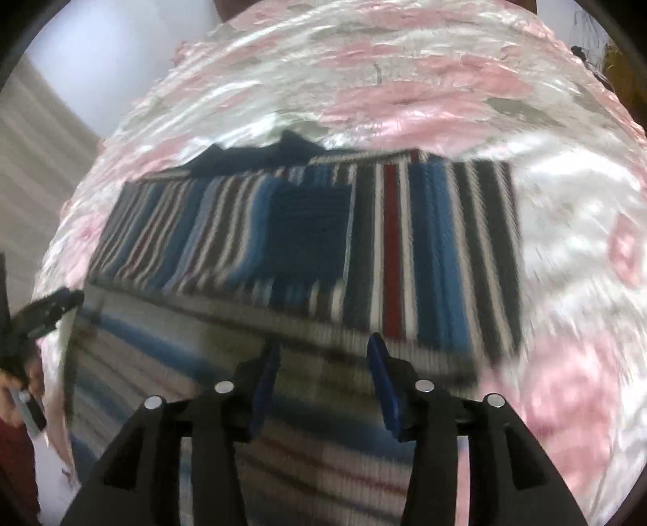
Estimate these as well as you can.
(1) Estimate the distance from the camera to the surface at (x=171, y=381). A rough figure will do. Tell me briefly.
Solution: Estimated at 18 cm.
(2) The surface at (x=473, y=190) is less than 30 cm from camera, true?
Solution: Yes.
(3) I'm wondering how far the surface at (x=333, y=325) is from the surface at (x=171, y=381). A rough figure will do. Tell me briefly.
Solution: About 15 cm apart.
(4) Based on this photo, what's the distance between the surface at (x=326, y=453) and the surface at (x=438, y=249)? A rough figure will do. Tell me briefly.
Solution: Straight line: 17 cm.
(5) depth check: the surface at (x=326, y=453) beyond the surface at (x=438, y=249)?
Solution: No.
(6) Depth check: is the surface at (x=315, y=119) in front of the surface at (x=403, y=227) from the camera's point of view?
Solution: No.
